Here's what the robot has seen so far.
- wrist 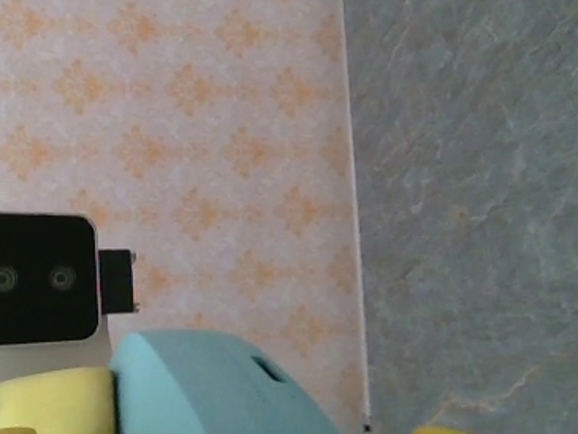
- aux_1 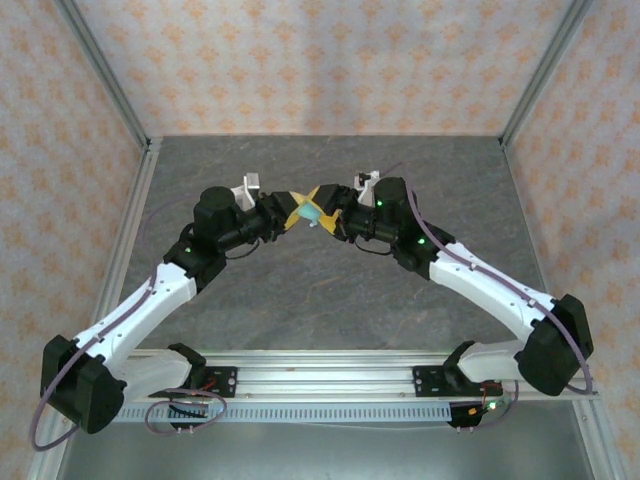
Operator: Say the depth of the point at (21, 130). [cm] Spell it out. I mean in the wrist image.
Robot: Sixty-four centimetres
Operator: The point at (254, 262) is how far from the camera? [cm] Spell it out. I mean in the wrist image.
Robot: Seventy-two centimetres
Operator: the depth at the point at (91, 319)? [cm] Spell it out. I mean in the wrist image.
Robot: Nineteen centimetres
